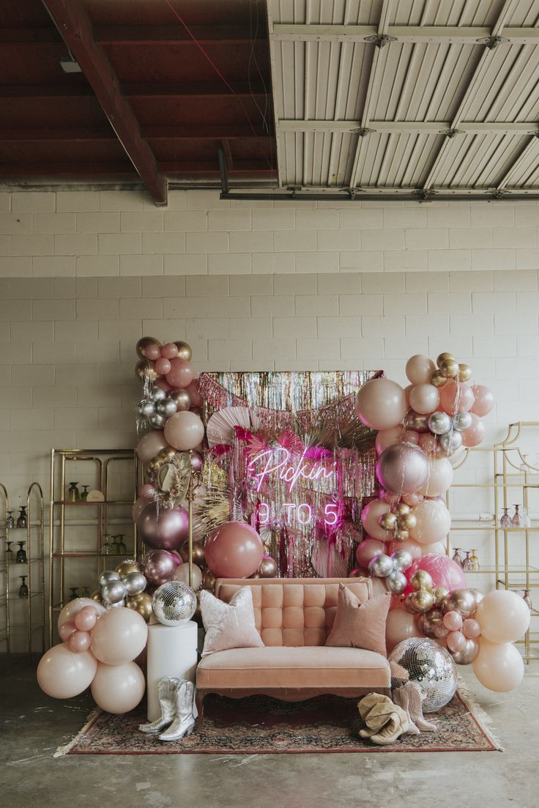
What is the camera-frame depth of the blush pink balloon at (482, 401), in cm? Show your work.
Opposite edges: (481, 385), (481, 417)
True size across the line of sight ≈ 24.0 cm
Size in pixels = 417 - 385 = 32 px
Focal length ≈ 710 px
Distance from the camera = focal length · true size / size in pixels = 710 · 24.0 / 32 = 532.5 cm
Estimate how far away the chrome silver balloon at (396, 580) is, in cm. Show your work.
Opposite edges: (396, 570), (396, 594)
True size across the line of sight ≈ 17.1 cm
Size in pixels = 594 - 570 = 24 px
Distance from the camera = focal length · true size / size in pixels = 710 · 17.1 / 24 = 505.9 cm
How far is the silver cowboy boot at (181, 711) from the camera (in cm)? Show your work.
Opposite edges: (190, 681), (170, 742)
True size across the line of sight ≈ 38.0 cm
Size in pixels = √((190 - 170)² + (742 - 681)²) = 64 px
Distance from the camera = focal length · true size / size in pixels = 710 · 38.0 / 64 = 421.6 cm
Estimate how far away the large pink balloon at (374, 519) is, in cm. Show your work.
Opposite edges: (377, 499), (377, 540)
True size across the line of sight ≈ 30.4 cm
Size in pixels = 540 - 499 = 41 px
Distance from the camera = focal length · true size / size in pixels = 710 · 30.4 / 41 = 526.4 cm
